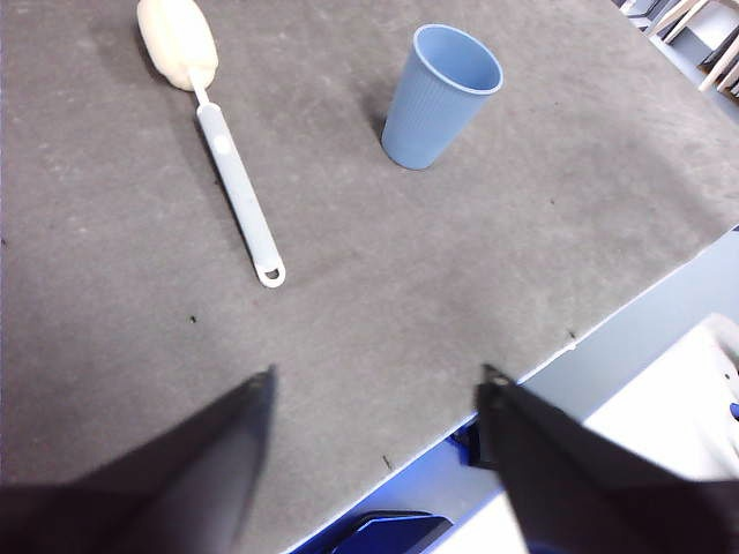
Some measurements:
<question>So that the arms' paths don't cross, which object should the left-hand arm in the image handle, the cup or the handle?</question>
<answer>the handle</answer>
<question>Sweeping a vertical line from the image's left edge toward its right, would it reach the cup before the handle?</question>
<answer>no</answer>
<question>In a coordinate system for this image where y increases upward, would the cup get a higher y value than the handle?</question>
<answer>yes</answer>
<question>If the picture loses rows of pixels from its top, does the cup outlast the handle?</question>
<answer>no</answer>
